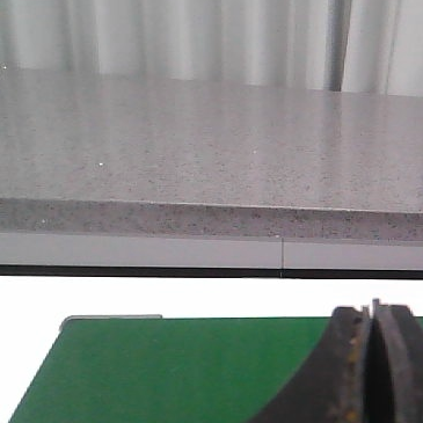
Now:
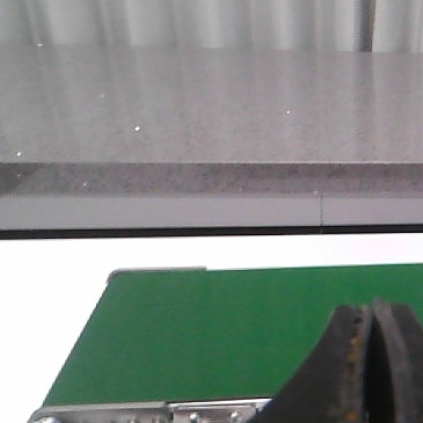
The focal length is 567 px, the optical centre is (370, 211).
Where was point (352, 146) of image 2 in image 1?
[316, 192]
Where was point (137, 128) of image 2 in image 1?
[100, 163]
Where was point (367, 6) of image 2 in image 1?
[338, 47]
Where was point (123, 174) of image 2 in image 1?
[83, 212]
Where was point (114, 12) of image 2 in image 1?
[83, 39]
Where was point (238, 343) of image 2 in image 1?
[190, 399]
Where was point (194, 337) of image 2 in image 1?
[145, 391]
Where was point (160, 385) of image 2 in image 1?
out of view
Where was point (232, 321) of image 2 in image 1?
[185, 375]
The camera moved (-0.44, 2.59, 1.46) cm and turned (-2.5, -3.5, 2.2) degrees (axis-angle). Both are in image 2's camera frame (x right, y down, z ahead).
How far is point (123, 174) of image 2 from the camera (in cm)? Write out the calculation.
Match in image 1: (83, 212)
Lens distortion: small
Without the rotation = (83, 212) rotated by (2.5, 3.5, -2.2) degrees = (125, 198)
Disparity in y = 198 - 174 = 24 px
Pixels from centre = 198 - 211 = -13 px
Depth = (focal length * move down - pixels from centre * move ahead) / disparity = (567 * 2.59 - (-13) * 1.46) / 24 = (1468.53 - (-18.98)) / 24 = 1487.51 / 24 = 62.0 cm
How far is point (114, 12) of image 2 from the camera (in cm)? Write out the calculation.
Match in image 1: (83, 39)
Lens distortion: small
Without the rotation = (83, 39) rotated by (2.5, 3.5, -2.2) degrees = (115, 27)
Disparity in y = 27 - 12 = 15 px
Pixels from centre = 27 - 211 = -184 px
Depth = (focal length * move down - pixels from centre * move ahead) / disparity = (567 * 2.59 - (-184) * 1.46) / 15 = (1468.53 - (-268.64)) / 15 = 1737.17 / 15 = 115.8 cm
